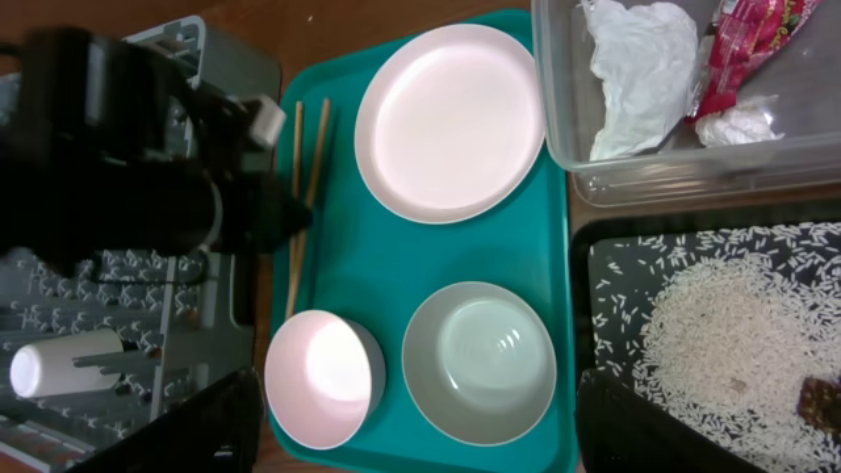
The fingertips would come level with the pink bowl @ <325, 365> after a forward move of 259 mm.
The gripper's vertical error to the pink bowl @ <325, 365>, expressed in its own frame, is 223 mm down.
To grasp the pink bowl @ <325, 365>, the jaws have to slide left.
